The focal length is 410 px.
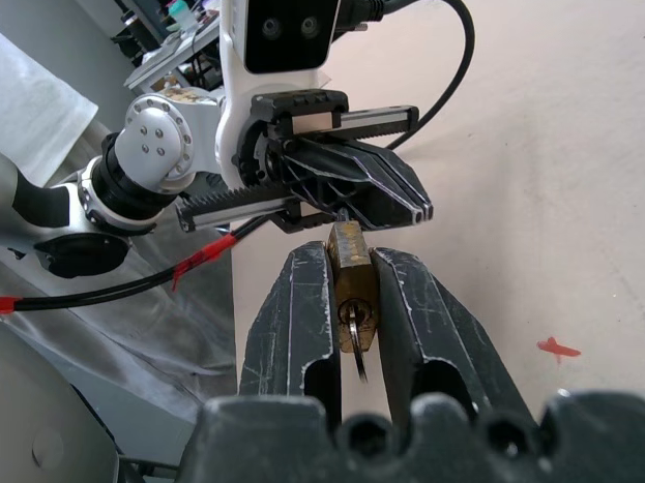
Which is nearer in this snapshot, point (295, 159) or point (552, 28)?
point (295, 159)

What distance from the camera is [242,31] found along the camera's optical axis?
0.160m

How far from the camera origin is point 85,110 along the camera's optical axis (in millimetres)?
661

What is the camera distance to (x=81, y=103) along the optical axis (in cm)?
66.1

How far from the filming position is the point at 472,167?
276 mm

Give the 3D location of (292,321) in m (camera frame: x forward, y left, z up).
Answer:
(0.067, 0.005, -0.013)

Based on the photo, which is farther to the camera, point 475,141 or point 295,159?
point 475,141

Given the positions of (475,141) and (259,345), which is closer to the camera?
(259,345)

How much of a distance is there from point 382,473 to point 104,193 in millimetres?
299

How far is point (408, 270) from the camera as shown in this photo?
0.265 feet

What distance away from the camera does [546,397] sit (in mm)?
165

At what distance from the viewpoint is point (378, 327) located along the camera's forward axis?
91mm

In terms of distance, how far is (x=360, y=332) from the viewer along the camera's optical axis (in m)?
0.092

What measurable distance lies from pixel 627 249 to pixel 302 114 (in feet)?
0.526

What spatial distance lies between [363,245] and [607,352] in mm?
134

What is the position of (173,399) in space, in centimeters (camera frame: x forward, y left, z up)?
(76.5, 28.0, -29.8)

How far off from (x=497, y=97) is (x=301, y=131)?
0.213 metres

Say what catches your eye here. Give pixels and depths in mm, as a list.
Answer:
- brass padlock [350,276]: 88 mm
